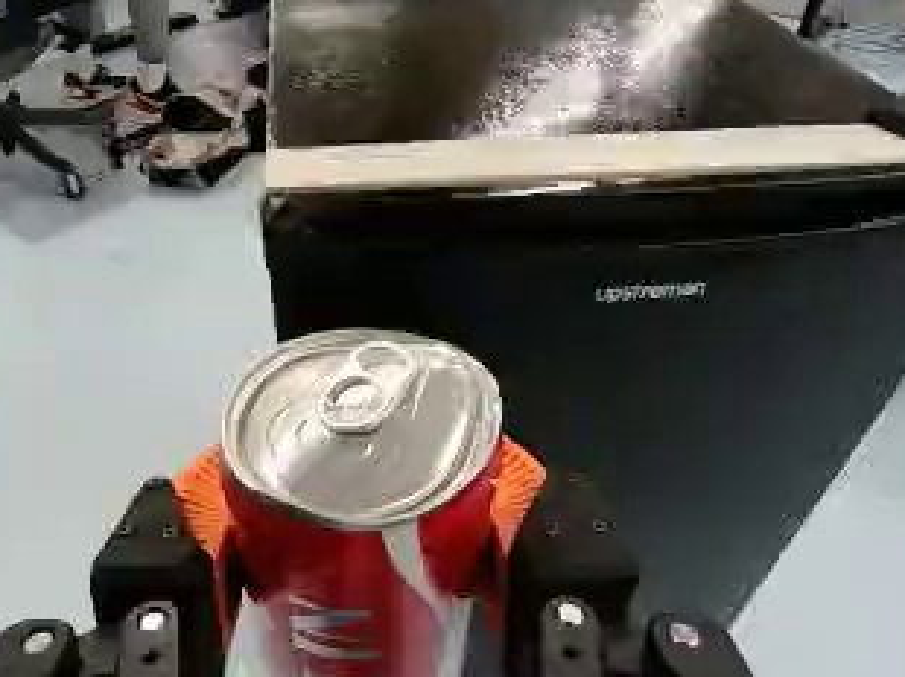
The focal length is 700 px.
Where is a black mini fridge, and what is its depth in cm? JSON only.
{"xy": [643, 199], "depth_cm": 40.5}
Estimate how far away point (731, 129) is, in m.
0.467
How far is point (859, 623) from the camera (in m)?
1.018
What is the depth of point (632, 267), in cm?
41.5
